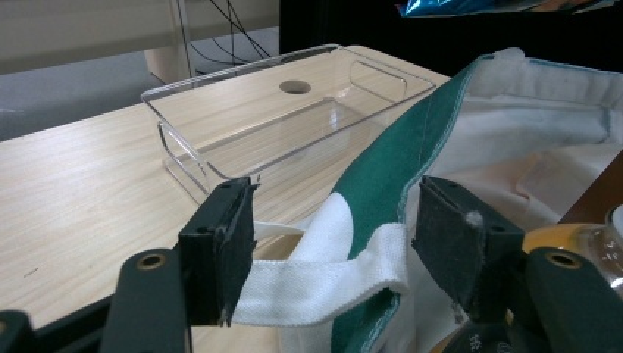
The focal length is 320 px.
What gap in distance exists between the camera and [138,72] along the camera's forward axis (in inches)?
78.60

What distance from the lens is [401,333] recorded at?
201 mm

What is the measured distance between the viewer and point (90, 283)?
225mm

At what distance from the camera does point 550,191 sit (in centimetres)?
24.9

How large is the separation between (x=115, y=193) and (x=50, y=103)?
1.822 metres

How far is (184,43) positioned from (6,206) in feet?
4.771

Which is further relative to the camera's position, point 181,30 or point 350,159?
point 181,30

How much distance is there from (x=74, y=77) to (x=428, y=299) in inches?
91.82

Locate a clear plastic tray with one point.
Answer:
(243, 125)

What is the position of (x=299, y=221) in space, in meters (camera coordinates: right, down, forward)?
(-0.011, 0.039, 0.283)

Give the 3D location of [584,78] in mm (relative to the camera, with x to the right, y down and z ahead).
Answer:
(191, -69, 221)

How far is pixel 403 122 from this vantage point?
173 mm

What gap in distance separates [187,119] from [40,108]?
1727mm

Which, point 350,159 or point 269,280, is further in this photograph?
point 350,159

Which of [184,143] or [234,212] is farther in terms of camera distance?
[184,143]

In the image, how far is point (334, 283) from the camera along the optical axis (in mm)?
91

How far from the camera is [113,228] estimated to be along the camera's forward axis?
0.863 feet

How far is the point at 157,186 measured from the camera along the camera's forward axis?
30.5 cm
